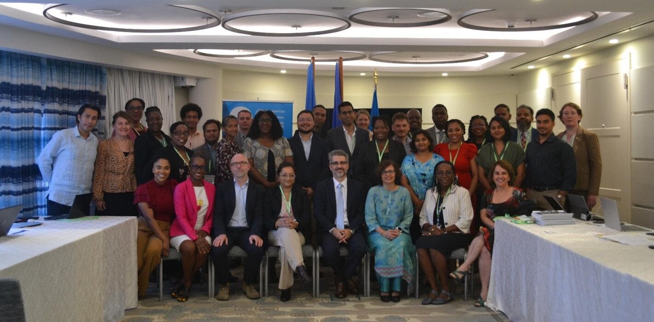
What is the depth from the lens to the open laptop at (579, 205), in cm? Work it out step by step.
Opposite edges: (572, 194), (583, 220)
True span parallel to the image plane ≈ 22.5 cm
Apparent span = √((583 - 572)² + (220 - 194)²) = 28 px
Focal length ≈ 590 px
Distance from the camera = focal length × true span / apparent span = 590 × 22.5 / 28 = 474.1 cm
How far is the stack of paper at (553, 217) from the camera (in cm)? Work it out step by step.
Opposite edges: (531, 217), (573, 215)
True span parallel to the image plane ≈ 30.2 cm
Apparent span = √((573 - 531)² + (217 - 215)²) = 42 px
Distance from the camera = focal length × true span / apparent span = 590 × 30.2 / 42 = 424.2 cm
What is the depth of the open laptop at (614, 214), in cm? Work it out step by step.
Opposite edges: (601, 197), (643, 231)
True span parallel to the image plane ≈ 37.6 cm
Apparent span = √((643 - 601)² + (231 - 197)²) = 54 px
Distance from the camera = focal length × true span / apparent span = 590 × 37.6 / 54 = 410.8 cm
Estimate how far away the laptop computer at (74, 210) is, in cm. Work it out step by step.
Opposite edges: (46, 210), (90, 204)
True span parallel to the image plane ≈ 34.7 cm
Apparent span = √((90 - 46)² + (210 - 204)²) = 44 px
Distance from the camera = focal length × true span / apparent span = 590 × 34.7 / 44 = 465.3 cm
